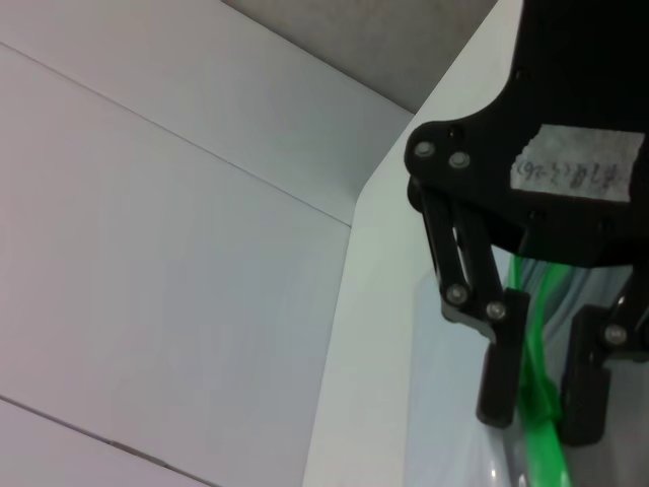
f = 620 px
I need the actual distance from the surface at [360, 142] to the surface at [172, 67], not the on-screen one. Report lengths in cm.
roughly 29.4 centimeters
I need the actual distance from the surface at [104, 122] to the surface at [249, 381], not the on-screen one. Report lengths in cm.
roughly 34.8 centimeters
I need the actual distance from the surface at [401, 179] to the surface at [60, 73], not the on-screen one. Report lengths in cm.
roughly 41.3 centimeters
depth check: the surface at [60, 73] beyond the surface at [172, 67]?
no
